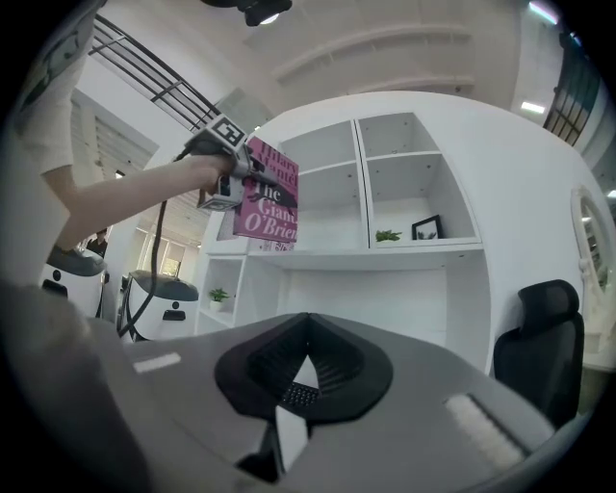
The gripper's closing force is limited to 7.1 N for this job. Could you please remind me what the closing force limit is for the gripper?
It is 7.1 N.
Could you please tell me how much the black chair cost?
Sorry, the photo can't show its price.
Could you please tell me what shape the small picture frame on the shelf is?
The picture frame is rectangular.
How far is the book at pixel 268,192 from me, looking through this camera? Give it in centimetres. Use a full sentence.
The distance from the camera to the book at pixel 268,192 is 31.0 centimeters.
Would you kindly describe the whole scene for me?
This is a wide, fisheye view of a bright indoor space with a large white shelving unit holding a few small items, such as green plants and a dark frame. On the left, a person's arm reaches in with a hand-held gripper device that is holding a pink book. A black chair stands on the right, and part of the camera's own gripper fills the bottom of the view.
